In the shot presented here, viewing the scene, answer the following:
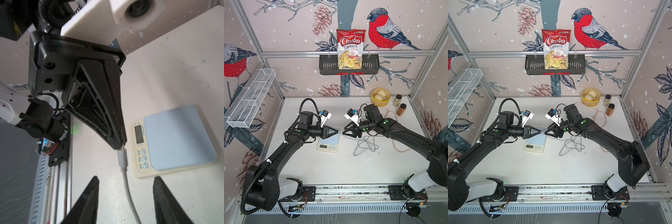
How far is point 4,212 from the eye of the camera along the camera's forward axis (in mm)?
418

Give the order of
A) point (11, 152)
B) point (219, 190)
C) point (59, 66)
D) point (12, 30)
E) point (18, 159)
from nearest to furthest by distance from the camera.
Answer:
point (59, 66)
point (12, 30)
point (219, 190)
point (18, 159)
point (11, 152)

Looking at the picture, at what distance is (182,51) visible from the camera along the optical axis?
425 millimetres

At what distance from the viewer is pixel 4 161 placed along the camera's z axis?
54.7 centimetres

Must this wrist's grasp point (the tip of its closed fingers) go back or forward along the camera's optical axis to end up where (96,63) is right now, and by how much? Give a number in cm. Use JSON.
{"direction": "forward", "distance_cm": 2.6}

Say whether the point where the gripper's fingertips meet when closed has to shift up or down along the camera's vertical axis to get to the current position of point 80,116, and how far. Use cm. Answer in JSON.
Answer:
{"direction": "up", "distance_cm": 4.5}

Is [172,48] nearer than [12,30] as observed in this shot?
No

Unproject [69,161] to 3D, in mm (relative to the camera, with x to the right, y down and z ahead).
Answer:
(-129, 142, 405)

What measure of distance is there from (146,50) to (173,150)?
414 mm

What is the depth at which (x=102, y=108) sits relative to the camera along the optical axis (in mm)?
120

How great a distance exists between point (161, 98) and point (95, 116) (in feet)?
0.928

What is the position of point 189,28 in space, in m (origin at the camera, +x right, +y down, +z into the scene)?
(0.312, -0.315, 0.471)

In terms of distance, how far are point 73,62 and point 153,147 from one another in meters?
0.237

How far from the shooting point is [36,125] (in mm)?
375

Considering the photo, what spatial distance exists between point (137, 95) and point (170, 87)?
4.12 inches

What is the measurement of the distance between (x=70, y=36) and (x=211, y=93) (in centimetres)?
35.6

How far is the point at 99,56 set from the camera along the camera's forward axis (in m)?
0.128

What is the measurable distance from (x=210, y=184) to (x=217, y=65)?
0.307 meters

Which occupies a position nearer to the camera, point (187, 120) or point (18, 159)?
point (187, 120)

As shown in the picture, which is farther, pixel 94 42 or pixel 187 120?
pixel 187 120

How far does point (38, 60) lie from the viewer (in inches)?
4.30

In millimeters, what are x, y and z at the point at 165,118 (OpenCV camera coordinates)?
(132, 15, 294)

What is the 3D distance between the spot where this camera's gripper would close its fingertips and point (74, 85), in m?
0.095

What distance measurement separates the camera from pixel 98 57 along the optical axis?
4.99 inches

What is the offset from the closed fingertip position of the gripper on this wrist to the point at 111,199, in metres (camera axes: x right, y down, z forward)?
(-0.010, 0.139, 0.200)

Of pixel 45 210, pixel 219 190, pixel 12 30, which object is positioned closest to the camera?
pixel 12 30

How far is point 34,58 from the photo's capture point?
110 mm
